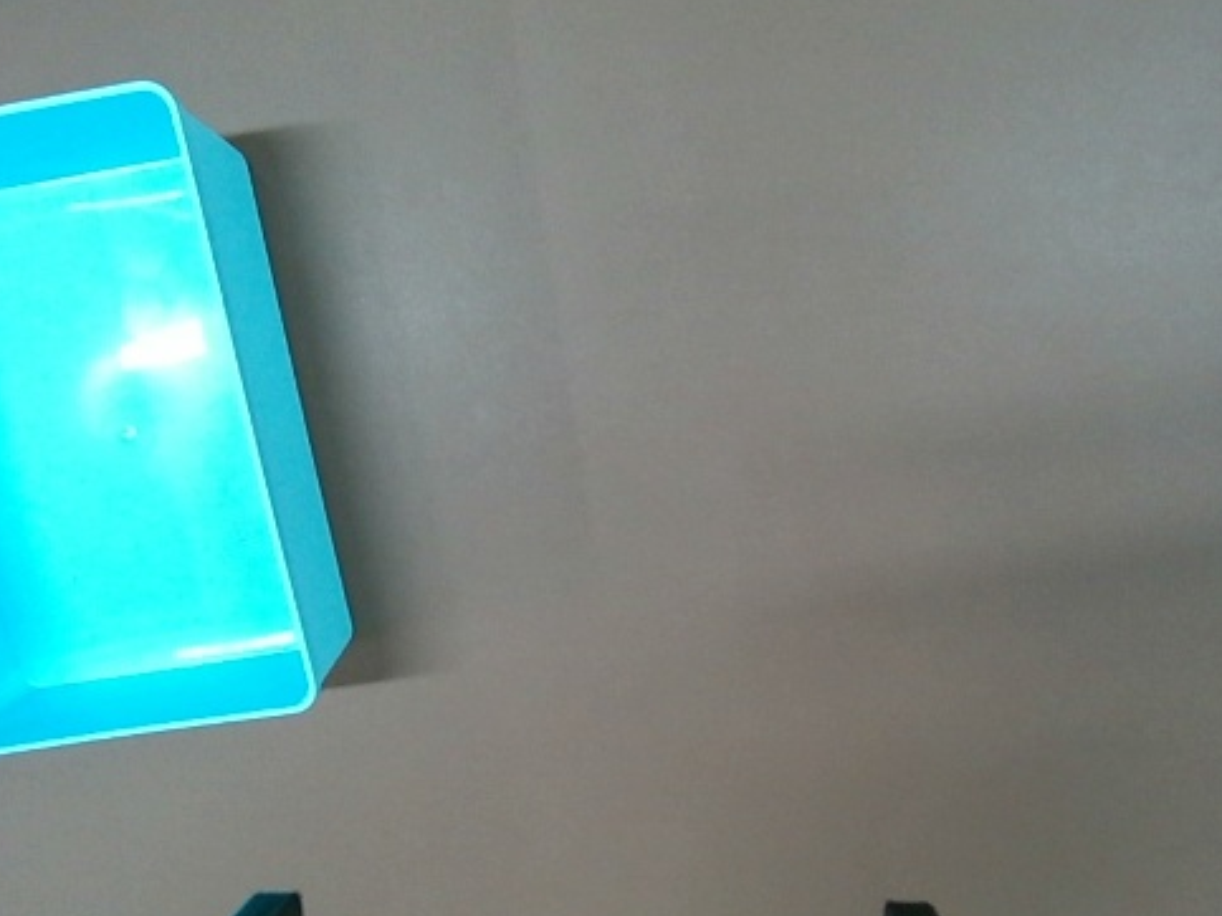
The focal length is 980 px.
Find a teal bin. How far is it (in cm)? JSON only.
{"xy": [87, 545], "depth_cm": 61.7}
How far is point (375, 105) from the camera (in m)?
0.551
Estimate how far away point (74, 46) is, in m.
0.545
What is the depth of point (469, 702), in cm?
63.8
